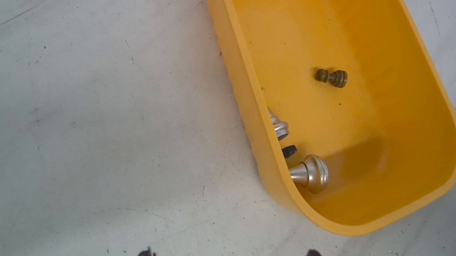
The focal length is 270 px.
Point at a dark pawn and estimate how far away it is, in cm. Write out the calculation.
Pixel: (331, 78)
Opposite edges: (315, 74), (347, 80)
Size in the image = √((347 - 315)² + (80 - 74)²) = 33 px
Physical size ≈ 3.0 cm
Depth = focal length · physical size / size in the image = 270 · 3.0 / 33 = 24.5 cm
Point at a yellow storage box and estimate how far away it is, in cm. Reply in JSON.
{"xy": [325, 15], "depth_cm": 28.1}
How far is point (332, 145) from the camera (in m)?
0.244
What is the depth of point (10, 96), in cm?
18.5
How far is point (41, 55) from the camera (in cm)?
19.8
